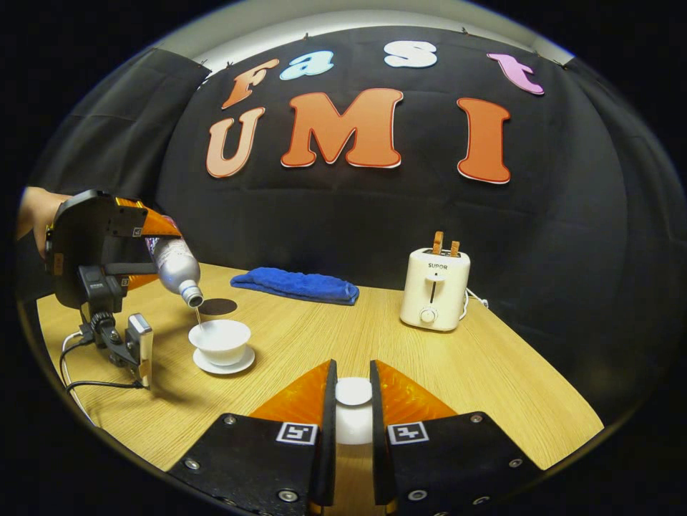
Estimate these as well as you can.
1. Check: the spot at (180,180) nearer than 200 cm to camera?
yep
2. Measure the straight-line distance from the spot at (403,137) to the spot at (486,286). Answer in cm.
49.9 cm
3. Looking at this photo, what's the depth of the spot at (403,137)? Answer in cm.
49.0 cm
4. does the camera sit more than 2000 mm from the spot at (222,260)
nope
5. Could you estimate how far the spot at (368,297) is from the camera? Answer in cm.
58.0 cm
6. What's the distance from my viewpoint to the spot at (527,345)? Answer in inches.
11.6 in
